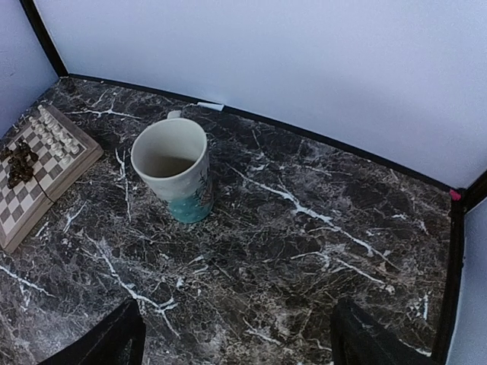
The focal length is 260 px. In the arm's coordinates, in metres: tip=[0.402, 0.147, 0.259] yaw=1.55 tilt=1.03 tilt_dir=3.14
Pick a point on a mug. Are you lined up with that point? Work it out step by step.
Mug: at (170, 157)
Where the gripper would land if lowered vertically: (245, 329)
Error right in the image ≈ -0.096 m
Error up in the image ≈ 0.211 m
Image right, in the arm's axes = (cos(yaw), sin(yaw)) = (cos(1.55), sin(1.55)) = (0.021, 1.000)
Image up, in the arm's axes = (-sin(yaw), cos(yaw)) = (-1.000, 0.021)
Move = error right × image right + error up × image up = -0.096 × (0.021, 1.000) + 0.211 × (-1.000, 0.021) = (-0.213, -0.092) m
Goal = tip + move = (0.402, 0.147) + (-0.213, -0.092) = (0.189, 0.055) m
Length of the move = √((-0.213)² + (-0.092)²) = 0.232 m
Lined up (within 0.02 m)? 0.232 ≥ 0.02, so no
